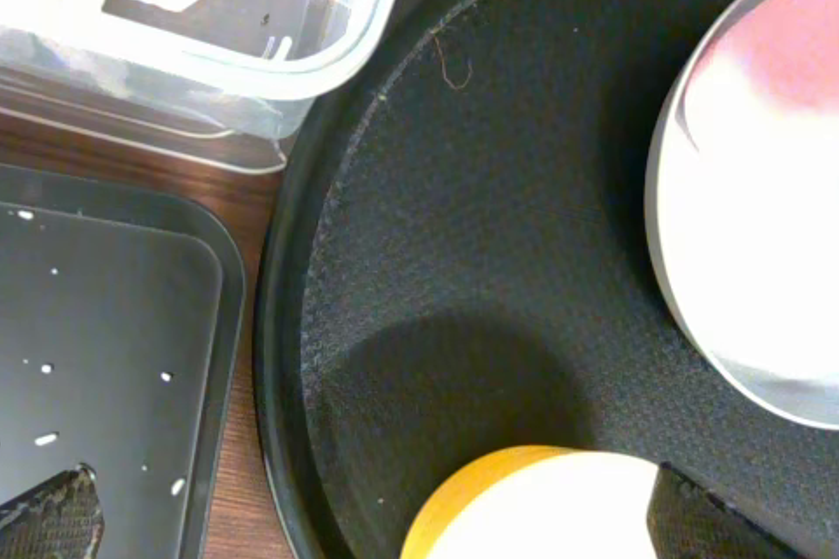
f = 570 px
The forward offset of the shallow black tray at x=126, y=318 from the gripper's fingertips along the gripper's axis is 9.9 cm.
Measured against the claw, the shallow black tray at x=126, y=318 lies left.
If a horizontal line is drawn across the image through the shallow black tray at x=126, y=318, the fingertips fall below it.
